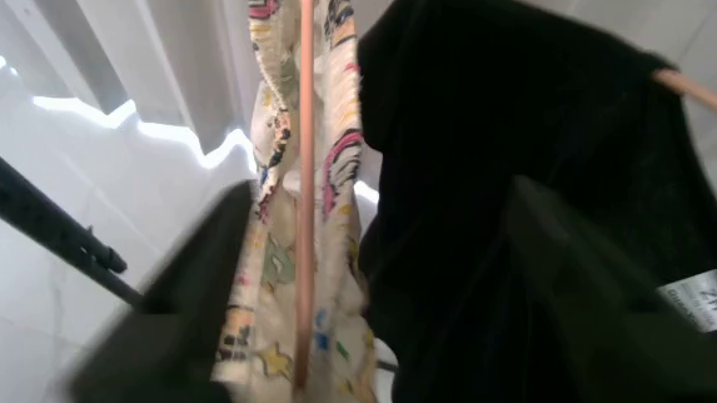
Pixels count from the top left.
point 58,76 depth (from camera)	119.1 cm
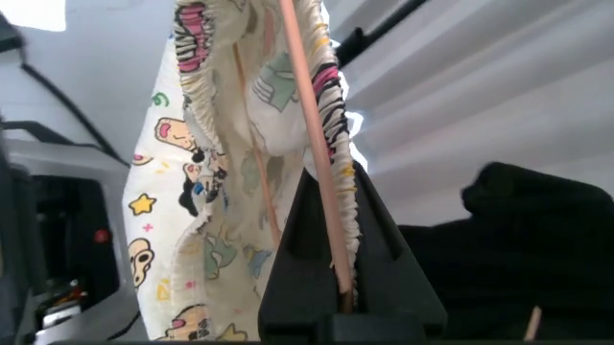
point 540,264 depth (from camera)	40.1 cm
